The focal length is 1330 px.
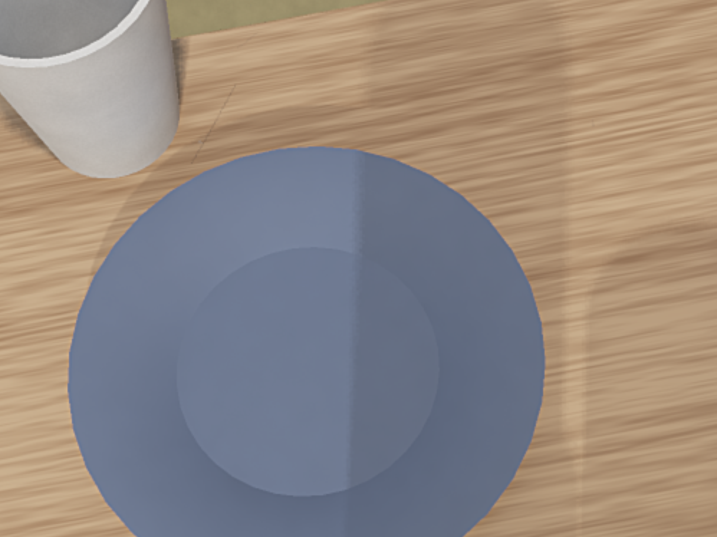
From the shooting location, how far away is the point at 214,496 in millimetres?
440

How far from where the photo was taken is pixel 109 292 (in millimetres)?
467

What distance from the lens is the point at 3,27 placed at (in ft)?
1.54

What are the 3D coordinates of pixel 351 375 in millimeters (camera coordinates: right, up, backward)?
(-2, -37, -459)

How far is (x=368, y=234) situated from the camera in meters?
0.48

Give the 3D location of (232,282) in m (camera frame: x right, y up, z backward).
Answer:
(-0.045, -0.005, -0.476)

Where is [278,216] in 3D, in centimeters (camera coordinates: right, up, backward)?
(-2.9, 1.9, -47.9)

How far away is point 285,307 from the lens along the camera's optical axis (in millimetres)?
470

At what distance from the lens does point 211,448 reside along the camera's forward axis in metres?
0.45

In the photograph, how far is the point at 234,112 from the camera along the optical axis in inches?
20.03

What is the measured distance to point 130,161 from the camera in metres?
0.49

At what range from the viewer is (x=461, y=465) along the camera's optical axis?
436 millimetres
